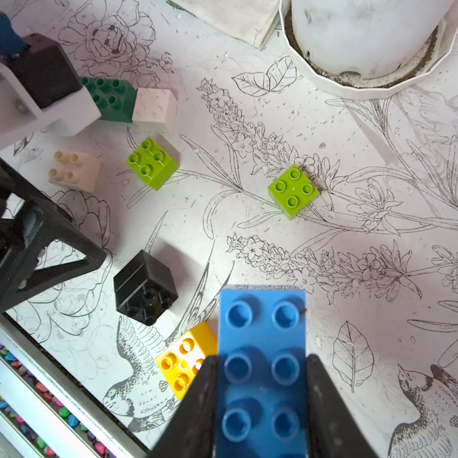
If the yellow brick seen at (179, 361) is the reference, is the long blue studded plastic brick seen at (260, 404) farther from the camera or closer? closer
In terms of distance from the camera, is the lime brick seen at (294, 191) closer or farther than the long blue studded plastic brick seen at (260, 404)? farther
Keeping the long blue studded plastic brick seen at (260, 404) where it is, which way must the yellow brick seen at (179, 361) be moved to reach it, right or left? right
